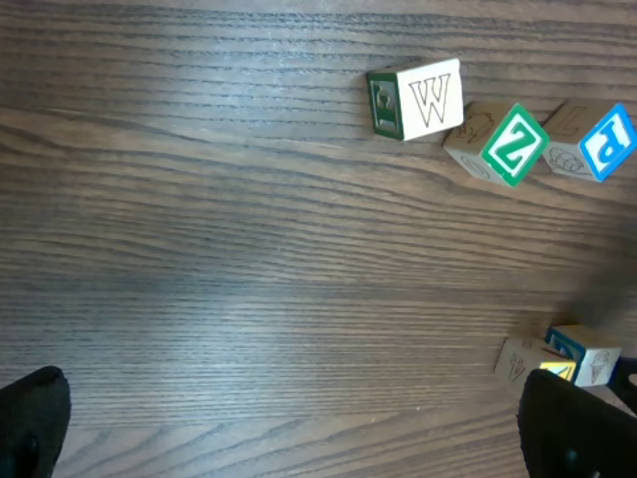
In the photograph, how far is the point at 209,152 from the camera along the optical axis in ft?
0.64

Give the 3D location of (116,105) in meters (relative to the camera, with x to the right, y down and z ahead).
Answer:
(-0.085, -0.056, 0.175)

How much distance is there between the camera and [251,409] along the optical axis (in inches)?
9.80

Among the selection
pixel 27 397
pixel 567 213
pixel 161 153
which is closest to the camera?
pixel 27 397

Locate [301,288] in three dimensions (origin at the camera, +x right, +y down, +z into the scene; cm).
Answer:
(-0.9, 2.7, 23.3)

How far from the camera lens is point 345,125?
212mm

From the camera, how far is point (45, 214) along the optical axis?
0.586 feet

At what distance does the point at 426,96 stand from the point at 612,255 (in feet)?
0.68

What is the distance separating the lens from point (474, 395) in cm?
30.7

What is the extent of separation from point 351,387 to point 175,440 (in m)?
0.11

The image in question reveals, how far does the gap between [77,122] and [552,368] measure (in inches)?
11.67

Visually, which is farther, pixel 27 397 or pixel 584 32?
pixel 584 32

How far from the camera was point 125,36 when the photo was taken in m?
0.17

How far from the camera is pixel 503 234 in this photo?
0.879ft

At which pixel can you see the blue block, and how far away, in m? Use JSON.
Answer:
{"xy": [605, 138], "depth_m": 0.230}

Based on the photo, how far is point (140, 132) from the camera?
7.14 inches

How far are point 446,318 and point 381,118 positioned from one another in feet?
0.45

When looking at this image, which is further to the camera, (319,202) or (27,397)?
(319,202)
